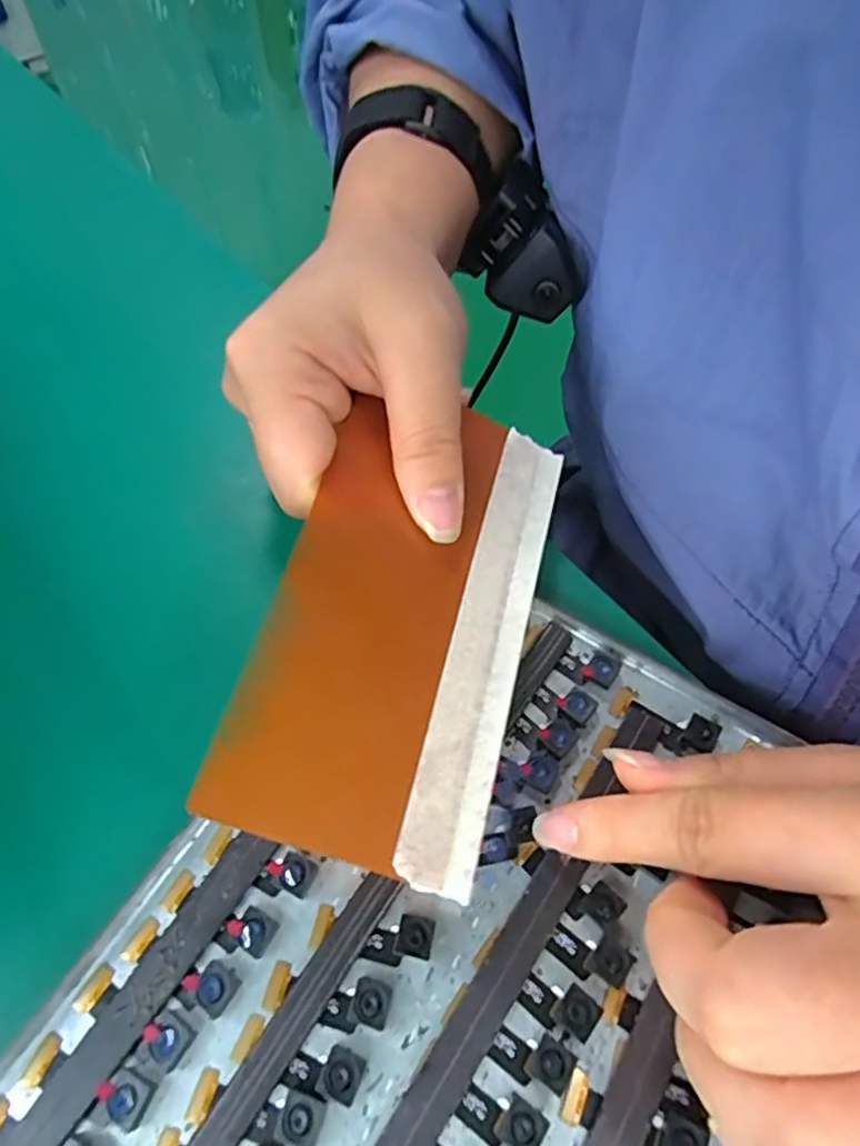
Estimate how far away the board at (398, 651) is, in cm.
17.0
